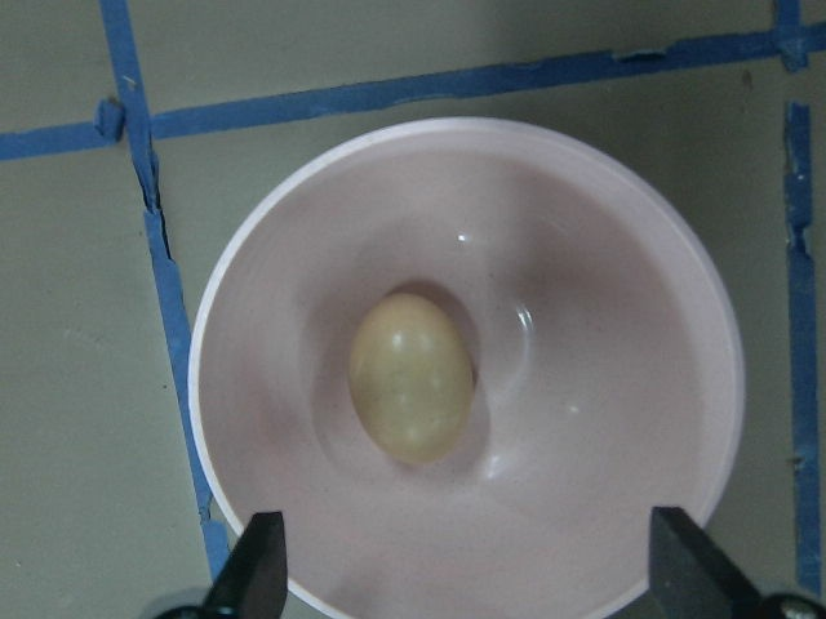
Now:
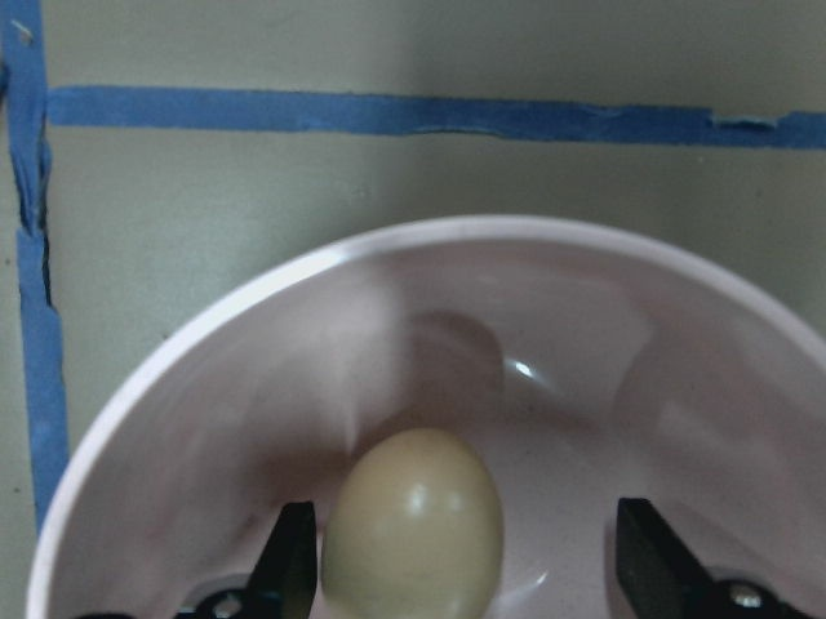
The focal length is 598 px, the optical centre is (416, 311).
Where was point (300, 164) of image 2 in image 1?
[317, 140]
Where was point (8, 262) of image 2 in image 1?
[141, 234]
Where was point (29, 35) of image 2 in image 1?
[133, 83]
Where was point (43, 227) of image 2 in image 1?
[159, 207]
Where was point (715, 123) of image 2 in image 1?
[616, 59]
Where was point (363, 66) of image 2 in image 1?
[350, 64]
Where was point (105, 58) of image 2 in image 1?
[182, 90]
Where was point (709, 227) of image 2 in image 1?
[623, 139]
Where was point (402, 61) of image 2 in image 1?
[376, 56]
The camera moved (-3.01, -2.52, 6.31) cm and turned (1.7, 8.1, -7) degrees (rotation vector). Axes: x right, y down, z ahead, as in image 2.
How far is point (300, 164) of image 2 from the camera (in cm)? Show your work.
Same point in image 1: (317, 140)
Lens distortion: small
Without the rotation = (317, 140) rotated by (-1.7, -8.1, 7) degrees = (250, 138)
Parallax in x = 250 - 300 = -50 px
Pixels from centre = 250 - 416 = -166 px
Depth = (focal length · move right - pixels from centre · move ahead) / parallax = (598 · (-3.01) - (-166) · 6.31) / (-50) = (-1799.98 - (-1047.46)) / (-50) = -752.52 / (-50) = 15.1 cm
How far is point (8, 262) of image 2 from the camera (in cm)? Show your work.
Same point in image 1: (141, 234)
Lens distortion: small
Without the rotation = (141, 234) rotated by (-1.7, -8.1, 7) degrees = (44, 206)
Parallax in y = 206 - 262 = -56 px
Pixels from centre = 206 - 311 = -105 px
Depth = (focal length · move down - pixels from centre · move ahead) / parallax = (598 · (-2.52) - (-105) · 6.31) / (-56) = (-1506.96 - (-662.55)) / (-56) = -844.41 / (-56) = 15.1 cm
